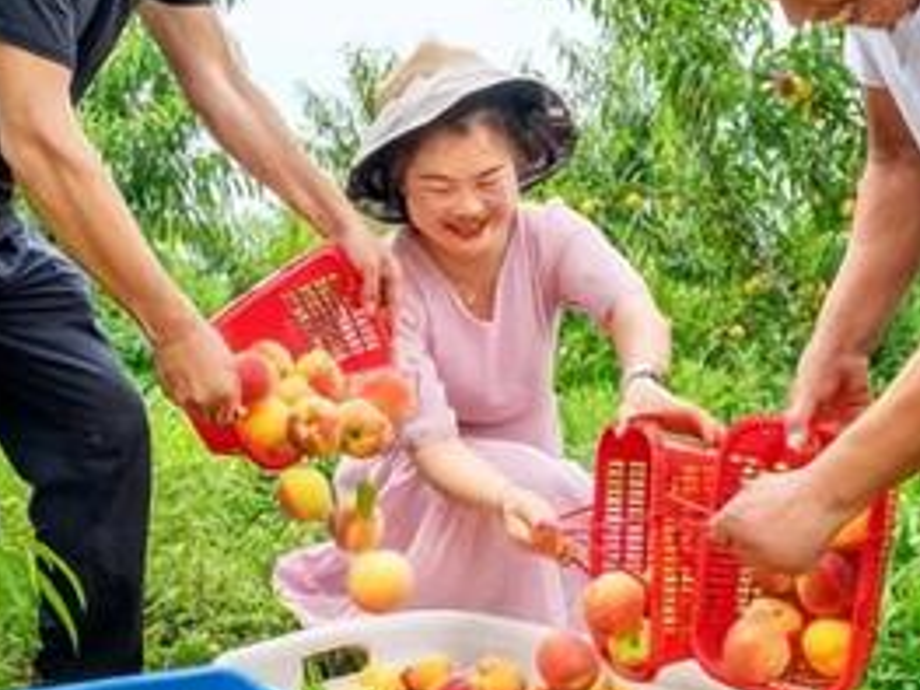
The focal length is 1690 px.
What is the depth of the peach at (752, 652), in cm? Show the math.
Edge pixels: (720, 653), (793, 653)
Physical span ≈ 8.5 cm
Apparent span = 793 − 720 = 73 px
Depth = focal length × physical span / apparent span = 1690 × 8.5 / 73 = 196.8 cm
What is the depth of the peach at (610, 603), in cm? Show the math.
Edge pixels: (614, 570), (614, 636)
Physical span ≈ 8.1 cm
Apparent span = 636 − 570 = 66 px
Depth = focal length × physical span / apparent span = 1690 × 8.1 / 66 = 207.4 cm
